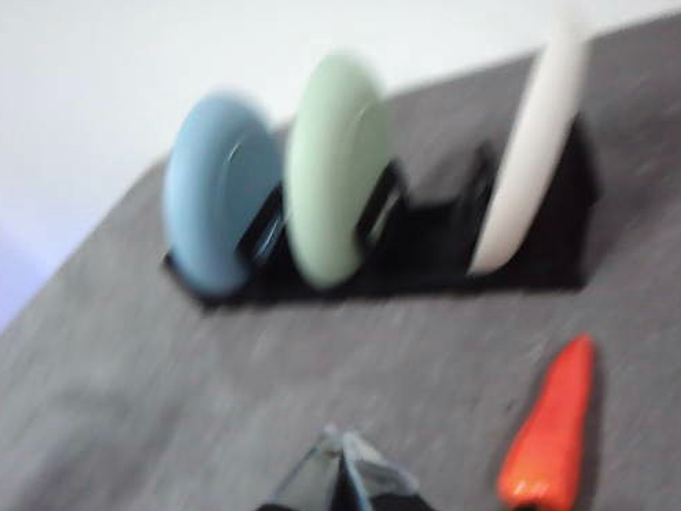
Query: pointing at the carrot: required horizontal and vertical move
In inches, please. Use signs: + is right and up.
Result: (+4.4, -4.9)
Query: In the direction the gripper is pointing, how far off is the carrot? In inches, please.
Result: 7.0
